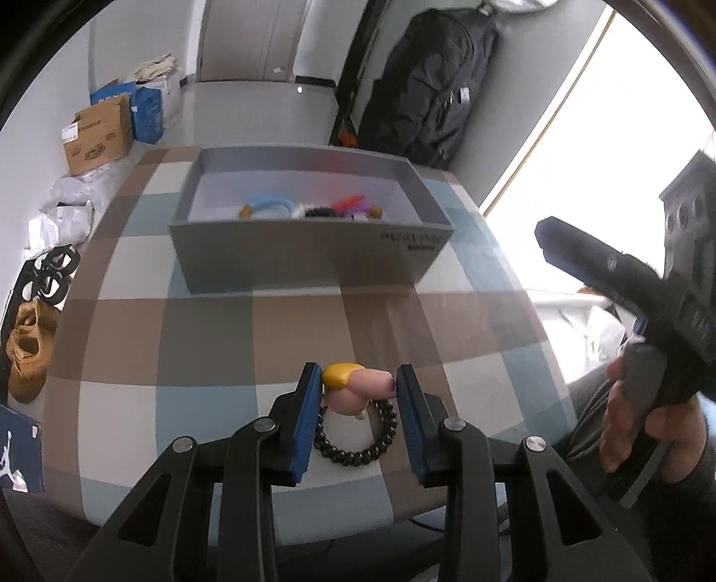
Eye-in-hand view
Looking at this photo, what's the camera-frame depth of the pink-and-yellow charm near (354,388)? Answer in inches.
about 4.6 inches

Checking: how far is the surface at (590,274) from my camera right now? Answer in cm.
about 8.3 centimeters

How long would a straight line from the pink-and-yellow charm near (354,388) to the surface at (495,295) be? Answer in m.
about 0.197 meters

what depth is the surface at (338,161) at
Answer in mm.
about 211 millimeters

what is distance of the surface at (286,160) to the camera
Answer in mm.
about 198 millimeters

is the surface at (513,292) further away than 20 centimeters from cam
yes

